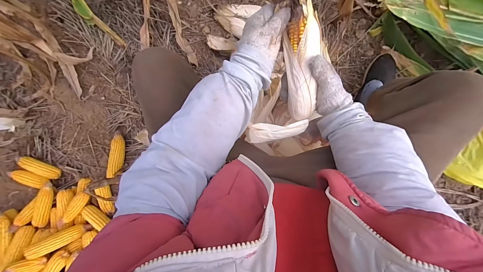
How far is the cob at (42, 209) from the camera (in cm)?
90.5
